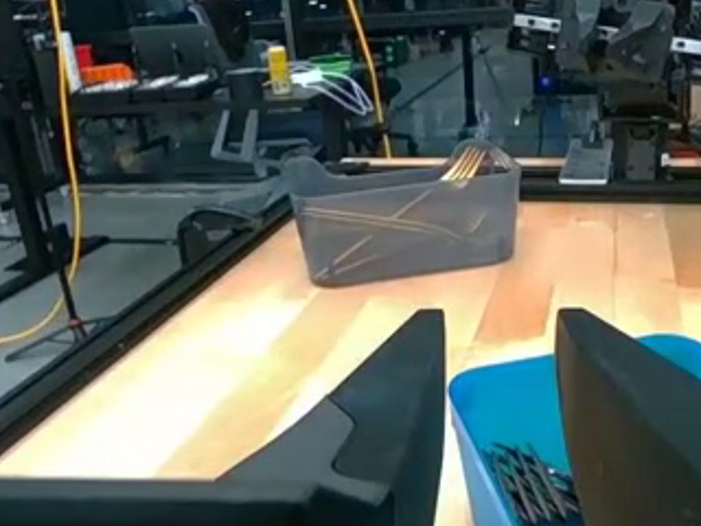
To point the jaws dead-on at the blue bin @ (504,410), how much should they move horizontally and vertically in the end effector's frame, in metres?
In the plane at right angles to the fingers, the tool must move to align with the blue bin @ (504,410) by 0.024 m to the right and 0.145 m down.
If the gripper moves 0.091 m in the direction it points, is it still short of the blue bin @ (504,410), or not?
Yes.
